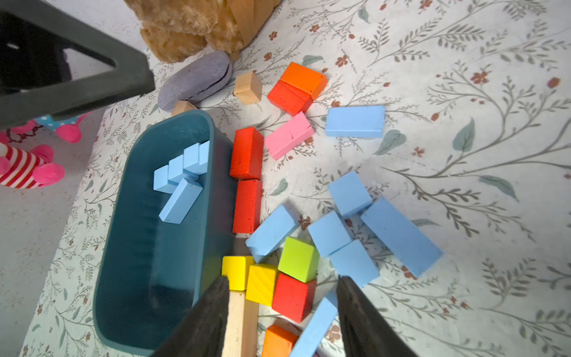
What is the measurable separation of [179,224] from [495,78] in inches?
15.84

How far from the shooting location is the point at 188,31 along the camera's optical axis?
0.934 ft

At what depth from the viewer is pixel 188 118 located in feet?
0.876

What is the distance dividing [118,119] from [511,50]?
27.23 inches

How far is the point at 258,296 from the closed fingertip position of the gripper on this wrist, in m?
0.115

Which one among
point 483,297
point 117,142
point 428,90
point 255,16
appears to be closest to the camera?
point 483,297

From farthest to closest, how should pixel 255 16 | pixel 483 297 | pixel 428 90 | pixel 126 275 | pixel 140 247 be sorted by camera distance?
1. pixel 255 16
2. pixel 140 247
3. pixel 126 275
4. pixel 428 90
5. pixel 483 297

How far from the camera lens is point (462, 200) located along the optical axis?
17.2 cm

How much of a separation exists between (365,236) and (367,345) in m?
0.141

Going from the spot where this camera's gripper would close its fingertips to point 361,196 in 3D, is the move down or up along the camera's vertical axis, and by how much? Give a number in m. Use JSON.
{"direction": "up", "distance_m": 0.032}

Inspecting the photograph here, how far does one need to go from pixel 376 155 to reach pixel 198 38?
1.104 ft

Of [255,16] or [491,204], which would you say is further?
[255,16]

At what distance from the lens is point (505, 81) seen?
0.600 ft

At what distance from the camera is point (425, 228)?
177mm

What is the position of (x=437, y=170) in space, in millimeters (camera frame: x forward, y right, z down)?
(185, 144, -4)

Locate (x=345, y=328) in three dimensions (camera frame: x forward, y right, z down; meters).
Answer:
(0.084, 0.026, 0.061)

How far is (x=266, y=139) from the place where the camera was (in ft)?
0.854

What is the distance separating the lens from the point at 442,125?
0.194m

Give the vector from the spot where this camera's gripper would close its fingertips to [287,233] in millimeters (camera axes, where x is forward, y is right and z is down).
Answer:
(119, 4, 8)

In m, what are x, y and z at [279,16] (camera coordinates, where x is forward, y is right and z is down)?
(0.344, -0.006, -0.254)

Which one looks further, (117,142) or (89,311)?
(117,142)

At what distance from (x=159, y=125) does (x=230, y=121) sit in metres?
0.100

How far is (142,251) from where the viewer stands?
28.2cm

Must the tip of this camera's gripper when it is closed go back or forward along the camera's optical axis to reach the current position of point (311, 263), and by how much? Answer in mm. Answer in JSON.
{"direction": "forward", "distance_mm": 90}

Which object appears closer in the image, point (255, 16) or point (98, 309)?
point (98, 309)

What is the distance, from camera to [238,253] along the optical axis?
24.7 cm

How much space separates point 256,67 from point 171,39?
142mm
